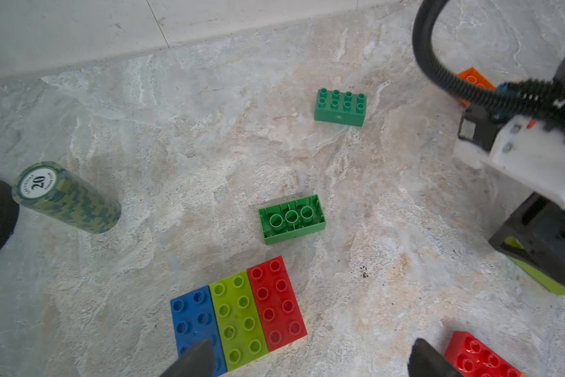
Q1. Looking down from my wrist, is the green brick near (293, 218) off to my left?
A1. yes

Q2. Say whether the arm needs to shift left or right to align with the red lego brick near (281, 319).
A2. Confirmed: left.

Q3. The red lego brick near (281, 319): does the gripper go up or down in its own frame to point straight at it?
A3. It's down in the gripper's frame.

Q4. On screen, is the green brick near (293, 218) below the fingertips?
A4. No.

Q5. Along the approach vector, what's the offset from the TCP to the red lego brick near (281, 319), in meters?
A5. I'd say 0.067 m.

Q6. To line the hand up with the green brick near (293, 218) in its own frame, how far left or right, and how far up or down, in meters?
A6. Go 0.019 m left and 0.029 m down.

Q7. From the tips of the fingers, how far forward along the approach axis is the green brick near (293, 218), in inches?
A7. Around 6.0 in forward.

